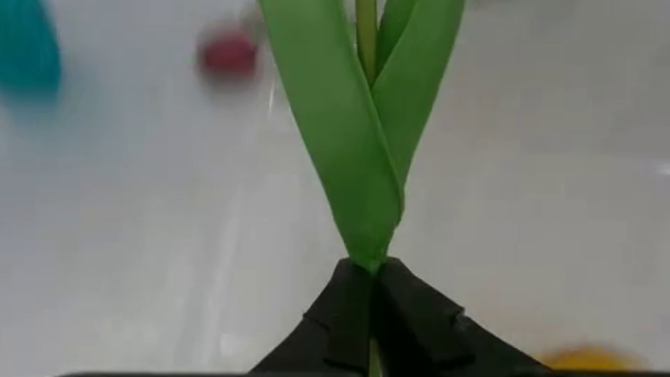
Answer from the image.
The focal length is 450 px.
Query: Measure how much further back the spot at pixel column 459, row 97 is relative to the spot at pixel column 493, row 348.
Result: Around 0.295 m
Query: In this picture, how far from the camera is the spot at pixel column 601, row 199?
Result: Around 0.337 m
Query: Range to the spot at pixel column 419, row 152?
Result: Around 0.340 m
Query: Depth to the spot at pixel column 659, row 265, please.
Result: Around 0.323 m
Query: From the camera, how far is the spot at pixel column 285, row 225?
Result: Around 0.313 m
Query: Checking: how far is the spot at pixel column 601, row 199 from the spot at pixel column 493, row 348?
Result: Around 0.326 m
